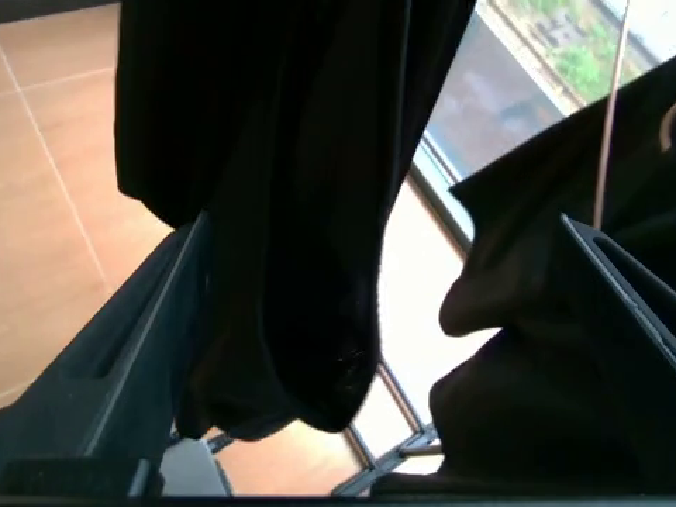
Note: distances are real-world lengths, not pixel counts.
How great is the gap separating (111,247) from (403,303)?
79.8 centimetres

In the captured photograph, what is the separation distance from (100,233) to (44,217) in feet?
0.473

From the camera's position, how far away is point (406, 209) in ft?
4.649

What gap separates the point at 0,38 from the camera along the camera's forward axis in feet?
4.451

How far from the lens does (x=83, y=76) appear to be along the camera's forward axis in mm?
1363

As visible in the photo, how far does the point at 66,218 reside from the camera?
1196mm

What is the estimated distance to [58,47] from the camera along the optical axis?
4.539 ft

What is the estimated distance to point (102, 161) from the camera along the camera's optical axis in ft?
4.182

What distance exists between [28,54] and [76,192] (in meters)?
0.494

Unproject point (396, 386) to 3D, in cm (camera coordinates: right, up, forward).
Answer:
(15.5, -35.1, 119.9)

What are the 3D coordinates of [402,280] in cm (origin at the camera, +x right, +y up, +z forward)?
(18.7, -7.8, 132.2)

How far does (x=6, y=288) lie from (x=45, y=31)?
820mm

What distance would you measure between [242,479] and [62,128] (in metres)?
1.062

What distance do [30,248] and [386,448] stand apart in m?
1.026

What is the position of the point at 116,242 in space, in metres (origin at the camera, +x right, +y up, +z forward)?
(-0.580, 0.029, 1.200)

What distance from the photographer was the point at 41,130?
1273 millimetres

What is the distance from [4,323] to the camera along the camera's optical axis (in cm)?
108.0

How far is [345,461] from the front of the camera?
44.09 inches
